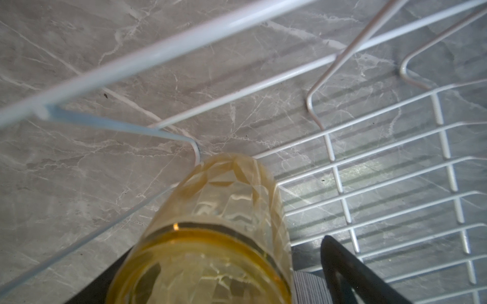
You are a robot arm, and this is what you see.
Q: Alignment to the dish rack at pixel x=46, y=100, two components please: lateral and vertical. No need to be exact.
A: Left: 0.05 meters, then up: 0.08 meters.
Q: Report the depth value at the dish rack. No need to be exact.
A: 0.05 meters.
